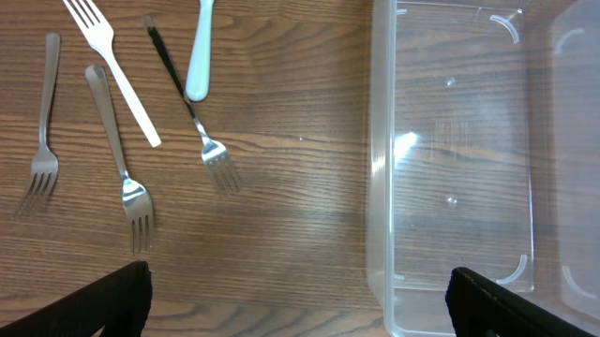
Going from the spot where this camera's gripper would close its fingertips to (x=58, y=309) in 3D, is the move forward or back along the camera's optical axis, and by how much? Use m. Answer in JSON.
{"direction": "back", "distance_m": 0.032}

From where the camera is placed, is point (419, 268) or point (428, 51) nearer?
point (419, 268)

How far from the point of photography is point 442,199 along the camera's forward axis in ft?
0.968

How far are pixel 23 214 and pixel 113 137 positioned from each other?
107 millimetres

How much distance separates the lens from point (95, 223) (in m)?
0.281

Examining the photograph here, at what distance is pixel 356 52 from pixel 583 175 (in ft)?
0.851

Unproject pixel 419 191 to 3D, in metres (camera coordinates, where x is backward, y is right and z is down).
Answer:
(-0.295, 0.115, 0.021)

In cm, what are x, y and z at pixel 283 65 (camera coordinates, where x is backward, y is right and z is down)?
(-30.6, -1.8, -10.5)

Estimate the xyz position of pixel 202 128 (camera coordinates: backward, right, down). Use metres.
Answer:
(-0.295, -0.095, -0.040)

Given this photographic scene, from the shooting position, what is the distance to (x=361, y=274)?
0.284 m

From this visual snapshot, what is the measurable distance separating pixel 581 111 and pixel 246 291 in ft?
1.252

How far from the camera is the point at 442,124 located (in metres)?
0.304

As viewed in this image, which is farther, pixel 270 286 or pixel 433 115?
pixel 433 115

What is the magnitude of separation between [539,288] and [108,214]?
1.361ft

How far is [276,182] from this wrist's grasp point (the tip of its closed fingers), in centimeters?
19.9

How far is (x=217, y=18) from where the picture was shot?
309 mm

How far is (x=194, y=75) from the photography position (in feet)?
0.978

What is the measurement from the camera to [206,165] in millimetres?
291

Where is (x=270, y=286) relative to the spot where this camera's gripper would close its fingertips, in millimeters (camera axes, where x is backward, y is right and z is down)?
(-185, -27, 74)

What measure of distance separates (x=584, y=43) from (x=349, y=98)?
259 mm

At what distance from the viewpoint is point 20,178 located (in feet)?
0.930

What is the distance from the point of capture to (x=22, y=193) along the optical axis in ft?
0.926

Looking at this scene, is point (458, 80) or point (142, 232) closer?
point (142, 232)

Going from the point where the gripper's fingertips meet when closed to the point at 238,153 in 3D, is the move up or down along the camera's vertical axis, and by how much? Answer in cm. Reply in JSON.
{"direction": "up", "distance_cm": 4.9}

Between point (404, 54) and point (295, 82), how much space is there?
0.116m
